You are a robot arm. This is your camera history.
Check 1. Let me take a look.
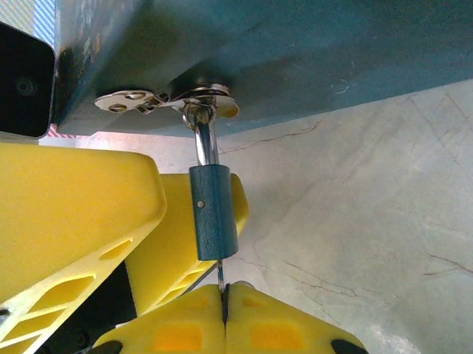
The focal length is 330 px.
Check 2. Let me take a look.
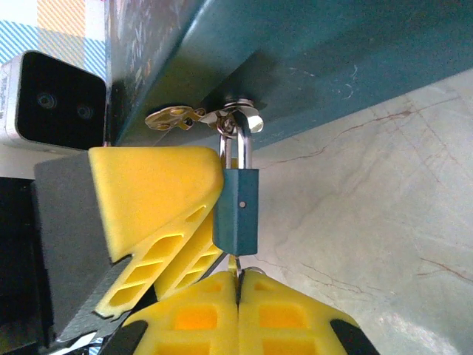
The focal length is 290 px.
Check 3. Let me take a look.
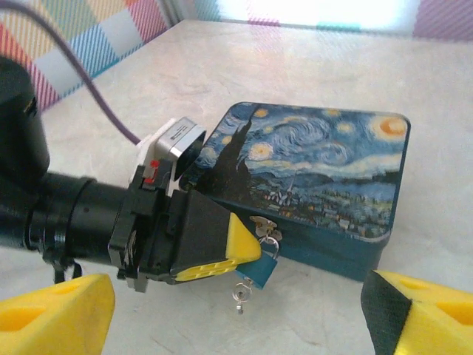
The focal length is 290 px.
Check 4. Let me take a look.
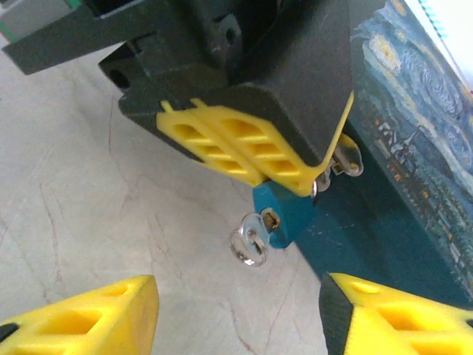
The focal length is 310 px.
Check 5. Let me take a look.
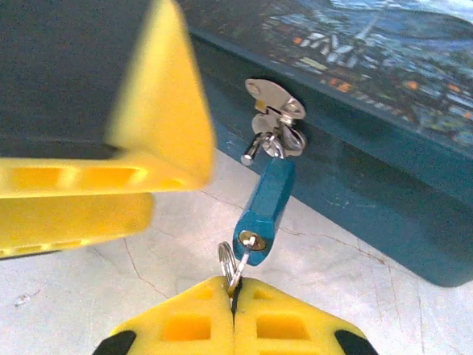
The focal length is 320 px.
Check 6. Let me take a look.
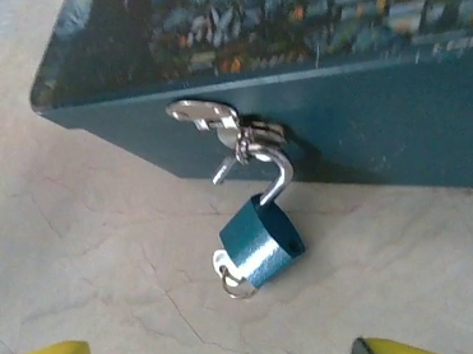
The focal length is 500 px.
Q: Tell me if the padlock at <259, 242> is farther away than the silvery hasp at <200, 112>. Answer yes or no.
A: yes
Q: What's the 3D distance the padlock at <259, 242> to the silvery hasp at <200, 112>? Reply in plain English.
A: In the real scene, the padlock at <259, 242> and the silvery hasp at <200, 112> are separated by 5.2 centimeters, point to point.
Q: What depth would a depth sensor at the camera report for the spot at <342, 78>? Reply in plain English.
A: The depth of the spot at <342, 78> is 10.0 centimeters.
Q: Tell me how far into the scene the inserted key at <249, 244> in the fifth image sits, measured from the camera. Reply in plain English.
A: The inserted key at <249, 244> in the fifth image is at a depth of 8.9 centimeters.
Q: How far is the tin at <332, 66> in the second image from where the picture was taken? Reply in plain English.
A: From where the picture was taken, the tin at <332, 66> in the second image is about 6.6 centimeters away.
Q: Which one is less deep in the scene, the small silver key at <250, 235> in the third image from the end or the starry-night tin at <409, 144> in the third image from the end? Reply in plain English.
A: Of the small silver key at <250, 235> in the third image from the end and the starry-night tin at <409, 144> in the third image from the end, the one in front from the camera's view is the small silver key.
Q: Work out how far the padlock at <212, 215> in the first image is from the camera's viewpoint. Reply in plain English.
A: The range from the camera to the padlock at <212, 215> in the first image is 8.5 centimeters.
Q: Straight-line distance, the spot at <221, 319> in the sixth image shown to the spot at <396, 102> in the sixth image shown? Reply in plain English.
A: A straight line from the spot at <221, 319> in the sixth image shown to the spot at <396, 102> in the sixth image shown would be 11.2 centimeters long.
